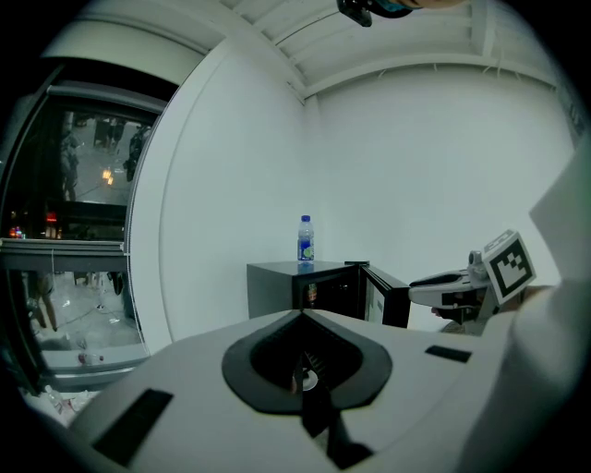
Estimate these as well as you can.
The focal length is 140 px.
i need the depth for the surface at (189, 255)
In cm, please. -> ~43.6 cm
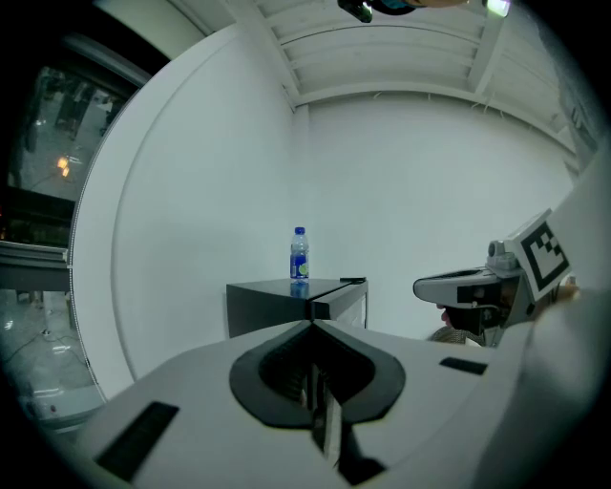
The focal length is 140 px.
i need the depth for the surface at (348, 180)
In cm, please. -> ~100.4 cm
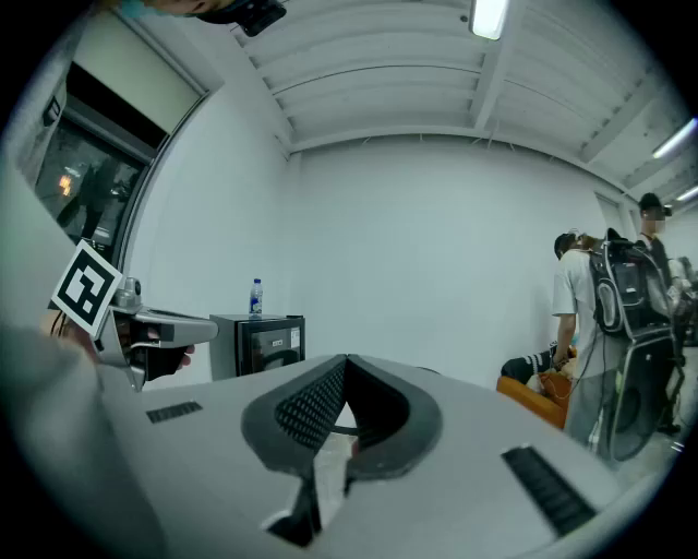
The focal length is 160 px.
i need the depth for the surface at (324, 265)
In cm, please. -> ~133.0 cm
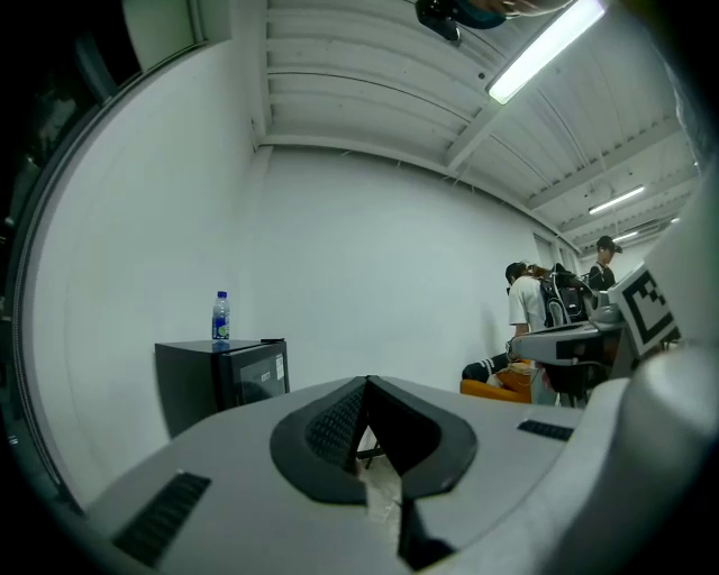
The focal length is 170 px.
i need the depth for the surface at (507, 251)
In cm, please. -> ~179.5 cm
